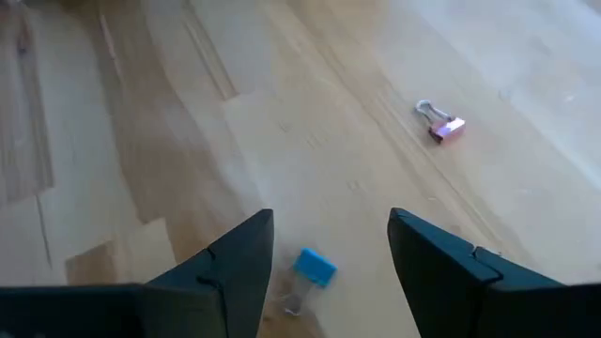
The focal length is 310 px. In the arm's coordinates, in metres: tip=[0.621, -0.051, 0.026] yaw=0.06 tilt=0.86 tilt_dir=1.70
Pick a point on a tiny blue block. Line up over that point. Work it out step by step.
Tiny blue block: pixel (314, 267)
Going straight down, the gripper lands at: (335, 235)
Offset right in the picture ≈ -0.009 m
Offset up in the picture ≈ -0.013 m
Picture right, in the arm's axes = (cos(yaw), sin(yaw)) = (cos(0.06), sin(0.06)) = (0.998, 0.060)
Picture up, in the arm's axes = (-sin(yaw), cos(yaw)) = (-0.060, 0.998)
Move = offset right × picture right + offset up × picture up = -0.009 × (0.998, 0.060) + (-0.013) × (-0.060, 0.998) = (-0.008, -0.014) m
Target = tip + move = (0.621, -0.051) + (-0.008, -0.014) = (0.613, -0.065) m
Distance to move = √((-0.008)² + (-0.014)²) = 0.016 m
Lined up before the move (within 0.02 m)? 0.016 < 0.02, so yes
